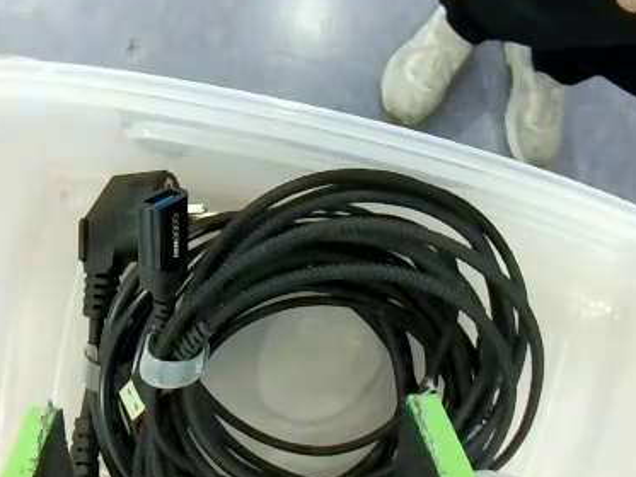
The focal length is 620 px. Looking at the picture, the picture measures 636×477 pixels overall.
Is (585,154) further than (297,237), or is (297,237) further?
(585,154)

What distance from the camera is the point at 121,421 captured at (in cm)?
22.2

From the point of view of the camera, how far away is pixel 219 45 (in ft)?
3.779

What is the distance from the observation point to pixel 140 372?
0.205 meters

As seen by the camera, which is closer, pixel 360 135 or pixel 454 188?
pixel 360 135

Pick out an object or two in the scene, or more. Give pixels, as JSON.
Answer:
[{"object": "coiled cables", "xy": [323, 373]}]

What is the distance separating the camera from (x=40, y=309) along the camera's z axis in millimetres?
260

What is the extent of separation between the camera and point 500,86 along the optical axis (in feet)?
3.931

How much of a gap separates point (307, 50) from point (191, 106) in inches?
41.44

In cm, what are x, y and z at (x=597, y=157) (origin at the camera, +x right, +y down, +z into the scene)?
(61.0, -17.6, 124.3)

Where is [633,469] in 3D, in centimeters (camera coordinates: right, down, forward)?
(15.0, 10.4, 24.9)

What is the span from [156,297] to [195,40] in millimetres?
1029

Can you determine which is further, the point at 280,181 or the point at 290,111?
the point at 280,181

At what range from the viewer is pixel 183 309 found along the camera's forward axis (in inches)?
8.13

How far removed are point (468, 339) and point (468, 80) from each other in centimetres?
103.8

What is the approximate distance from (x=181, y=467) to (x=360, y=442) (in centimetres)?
8.4

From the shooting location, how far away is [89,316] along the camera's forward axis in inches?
9.13

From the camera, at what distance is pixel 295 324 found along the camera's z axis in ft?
0.914
